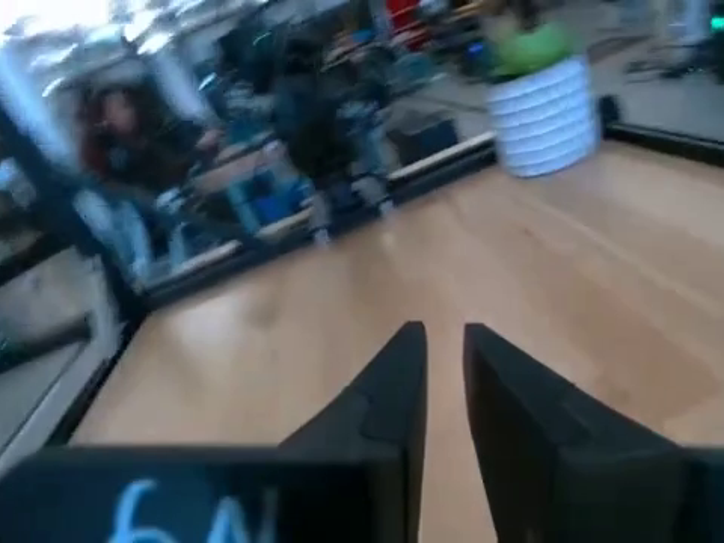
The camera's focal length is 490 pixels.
What's the z-distance of point [337, 380] from the camera?
[1] 41.3 centimetres [2] 25.3 centimetres
-> 1
Camera distance of point [706, 112]?
[1] 275.4 centimetres [2] 579.3 centimetres
-> 1
In this picture, how far from the camera is point [522, 495]?
[1] 25.2 centimetres [2] 6.9 centimetres [3] 10.6 centimetres [4] 16.4 centimetres
-> 2
How far does the camera sit from point [539, 245]?
[1] 47.3 centimetres [2] 21.6 centimetres [3] 103.7 centimetres [4] 227.1 centimetres
-> 1
depth check: point [344, 335] vs point [665, 245], which is farther
[1] point [665, 245] [2] point [344, 335]
-> 2
Give the depth of point [337, 365] relative to the camera.
[1] 30.6 centimetres [2] 61.0 centimetres [3] 43.2 centimetres [4] 86.2 centimetres
-> 3
Measure how far point [344, 335] and point [706, 112] are from each other.
[1] 118.2 centimetres [2] 196.1 centimetres [3] 71.3 centimetres [4] 325.2 centimetres
-> 4
need distance point [337, 380] to point [522, 495]
[1] 22.5 centimetres [2] 35.2 centimetres [3] 55.1 centimetres
-> 2
